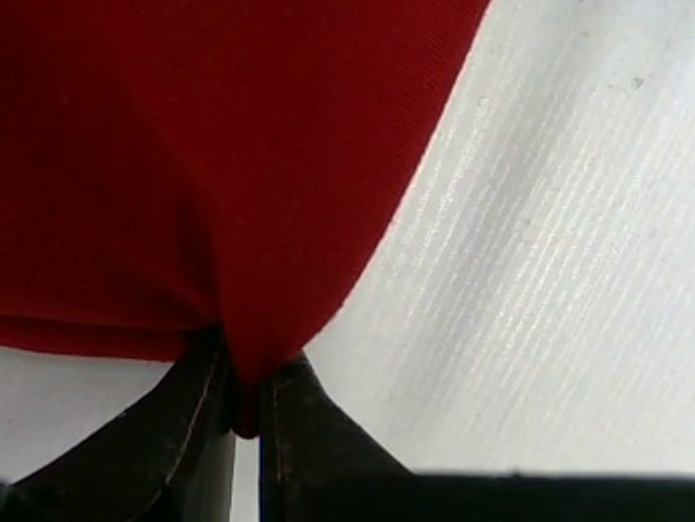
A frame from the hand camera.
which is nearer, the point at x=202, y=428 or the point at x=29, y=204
point at x=202, y=428
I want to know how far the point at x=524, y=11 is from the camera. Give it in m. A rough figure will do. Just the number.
0.15
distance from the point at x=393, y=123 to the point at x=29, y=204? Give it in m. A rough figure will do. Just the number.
0.06
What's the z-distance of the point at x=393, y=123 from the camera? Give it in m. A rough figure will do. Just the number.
0.14
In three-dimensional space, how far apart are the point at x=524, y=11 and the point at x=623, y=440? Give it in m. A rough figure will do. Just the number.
0.11
